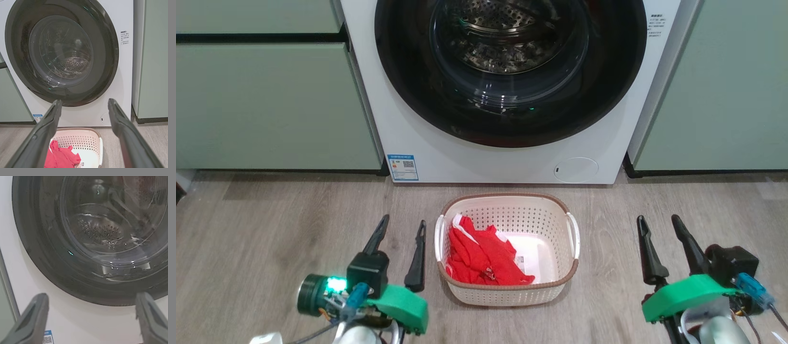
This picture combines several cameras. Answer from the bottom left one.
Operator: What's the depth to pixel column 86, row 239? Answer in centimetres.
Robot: 57.8cm
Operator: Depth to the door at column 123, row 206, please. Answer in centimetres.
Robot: 54.7cm
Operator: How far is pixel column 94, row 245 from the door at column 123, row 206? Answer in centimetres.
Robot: 12.1cm
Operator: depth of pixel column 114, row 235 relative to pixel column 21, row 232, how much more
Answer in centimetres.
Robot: 8.0cm
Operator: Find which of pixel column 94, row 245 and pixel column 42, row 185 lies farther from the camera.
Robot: Pixel column 94, row 245
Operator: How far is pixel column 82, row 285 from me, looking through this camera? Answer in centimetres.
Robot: 56.6cm
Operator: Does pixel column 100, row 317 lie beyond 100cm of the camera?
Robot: No
